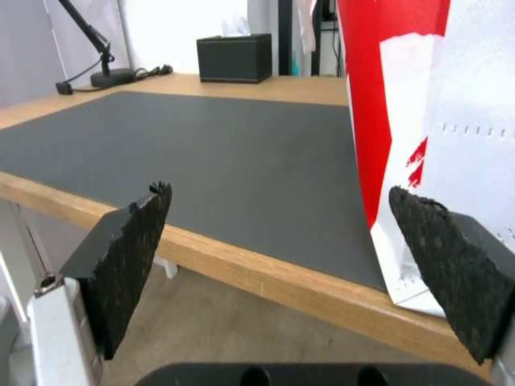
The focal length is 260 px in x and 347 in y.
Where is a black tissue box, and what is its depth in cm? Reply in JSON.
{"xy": [234, 58], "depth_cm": 76.1}
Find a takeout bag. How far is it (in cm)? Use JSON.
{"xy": [456, 107], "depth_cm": 16.3}
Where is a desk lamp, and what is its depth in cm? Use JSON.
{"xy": [105, 64], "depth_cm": 89.1}
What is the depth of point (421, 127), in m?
0.174
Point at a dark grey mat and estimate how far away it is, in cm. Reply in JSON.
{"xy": [204, 150], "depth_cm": 44.1}
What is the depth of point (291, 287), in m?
0.250
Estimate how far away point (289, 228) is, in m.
0.286
